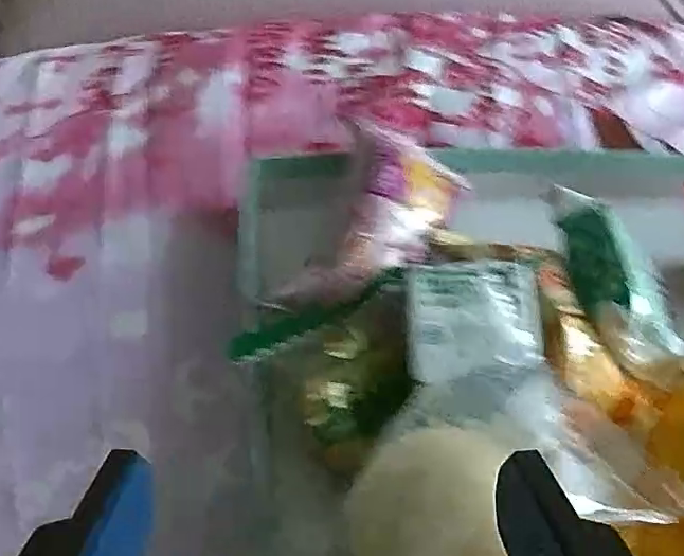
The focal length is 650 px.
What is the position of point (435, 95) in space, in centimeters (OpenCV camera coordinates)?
(5.4, -10.4, 36.1)

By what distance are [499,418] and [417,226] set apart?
0.329 feet

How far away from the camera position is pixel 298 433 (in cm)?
23.4

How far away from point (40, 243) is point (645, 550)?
274mm

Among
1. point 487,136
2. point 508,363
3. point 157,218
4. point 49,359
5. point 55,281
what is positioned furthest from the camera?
point 487,136

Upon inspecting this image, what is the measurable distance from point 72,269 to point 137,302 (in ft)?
0.121

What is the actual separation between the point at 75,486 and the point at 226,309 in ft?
0.310

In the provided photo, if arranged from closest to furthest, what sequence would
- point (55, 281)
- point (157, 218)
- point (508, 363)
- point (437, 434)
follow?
point (437, 434), point (508, 363), point (55, 281), point (157, 218)

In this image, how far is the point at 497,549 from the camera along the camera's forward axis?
14.8cm

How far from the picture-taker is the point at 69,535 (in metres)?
0.078

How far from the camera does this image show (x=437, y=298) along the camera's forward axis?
20.5 centimetres

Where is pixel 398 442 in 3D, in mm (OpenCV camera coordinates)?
(15, 43, 168)

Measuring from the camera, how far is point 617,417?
0.692 ft

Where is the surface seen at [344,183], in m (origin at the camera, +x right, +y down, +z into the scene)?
(0.001, -0.040, 0.272)

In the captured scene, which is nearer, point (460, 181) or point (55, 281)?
point (55, 281)

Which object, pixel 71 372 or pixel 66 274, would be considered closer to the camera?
pixel 71 372

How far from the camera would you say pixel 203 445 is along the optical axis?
23.1cm

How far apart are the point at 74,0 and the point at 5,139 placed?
177mm

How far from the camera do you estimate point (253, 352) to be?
0.216 metres

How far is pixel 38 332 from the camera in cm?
25.1

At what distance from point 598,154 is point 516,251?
9.9 centimetres

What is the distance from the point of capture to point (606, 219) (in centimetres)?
24.4

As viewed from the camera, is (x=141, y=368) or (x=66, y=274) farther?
(x=66, y=274)
